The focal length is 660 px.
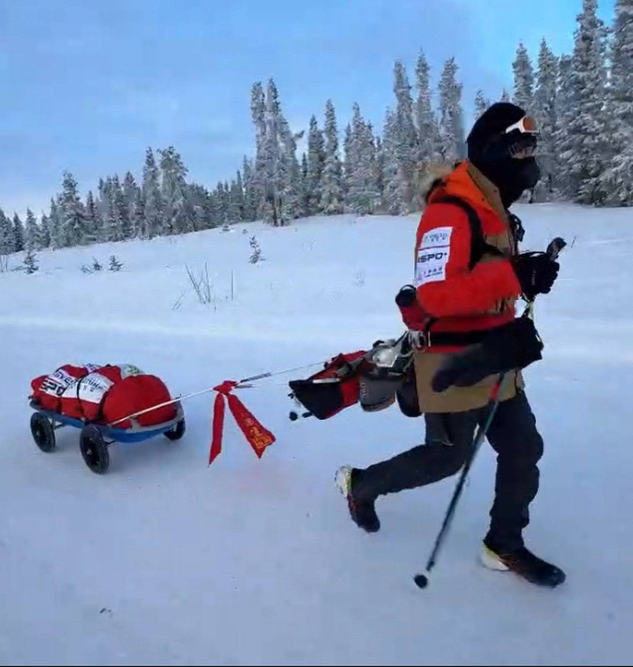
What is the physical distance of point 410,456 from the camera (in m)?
3.24

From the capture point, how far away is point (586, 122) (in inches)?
1419

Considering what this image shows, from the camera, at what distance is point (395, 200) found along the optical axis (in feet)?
172

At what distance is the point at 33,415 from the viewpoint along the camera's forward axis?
204 inches

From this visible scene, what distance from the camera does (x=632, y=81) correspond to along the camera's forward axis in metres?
32.2

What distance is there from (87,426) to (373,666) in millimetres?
2854

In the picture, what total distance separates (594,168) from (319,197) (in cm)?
2962

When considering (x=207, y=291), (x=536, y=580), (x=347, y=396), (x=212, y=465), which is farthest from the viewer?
(x=207, y=291)

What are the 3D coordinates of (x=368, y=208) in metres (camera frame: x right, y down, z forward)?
(4.45, -10.84, 56.75)

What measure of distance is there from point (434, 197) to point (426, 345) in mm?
673

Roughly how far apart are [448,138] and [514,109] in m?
52.4

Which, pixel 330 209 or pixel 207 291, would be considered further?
pixel 330 209

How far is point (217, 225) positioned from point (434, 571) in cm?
7722

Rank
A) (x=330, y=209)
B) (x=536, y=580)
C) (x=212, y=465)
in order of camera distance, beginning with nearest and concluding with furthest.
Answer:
(x=536, y=580)
(x=212, y=465)
(x=330, y=209)

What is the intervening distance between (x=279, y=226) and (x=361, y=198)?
21.1m

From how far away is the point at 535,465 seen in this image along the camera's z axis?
3.09 m

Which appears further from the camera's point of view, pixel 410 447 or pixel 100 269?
pixel 100 269

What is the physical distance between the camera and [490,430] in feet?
10.3

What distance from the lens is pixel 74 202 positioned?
6512cm

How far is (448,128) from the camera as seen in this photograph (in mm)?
54812

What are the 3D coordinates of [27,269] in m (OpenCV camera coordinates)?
(-9.24, -2.05, 21.00)

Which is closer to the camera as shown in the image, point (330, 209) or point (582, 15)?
point (582, 15)

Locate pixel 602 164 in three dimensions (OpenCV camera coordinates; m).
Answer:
(15.27, -9.02, 35.09)
